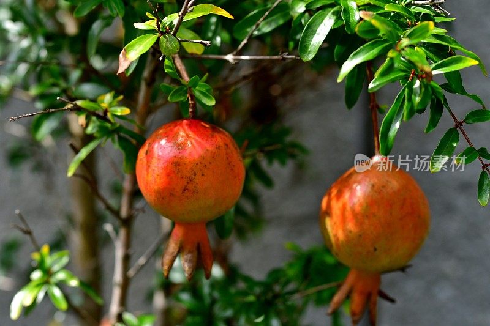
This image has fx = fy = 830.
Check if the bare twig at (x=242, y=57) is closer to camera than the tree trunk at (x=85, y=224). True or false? true
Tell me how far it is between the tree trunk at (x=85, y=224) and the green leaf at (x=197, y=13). approx. 48.2 centimetres
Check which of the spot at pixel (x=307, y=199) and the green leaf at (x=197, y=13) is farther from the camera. the spot at pixel (x=307, y=199)
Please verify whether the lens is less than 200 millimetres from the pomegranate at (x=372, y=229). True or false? false
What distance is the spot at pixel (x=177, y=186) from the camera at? approx. 49.0 centimetres
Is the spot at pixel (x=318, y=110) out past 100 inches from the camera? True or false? false
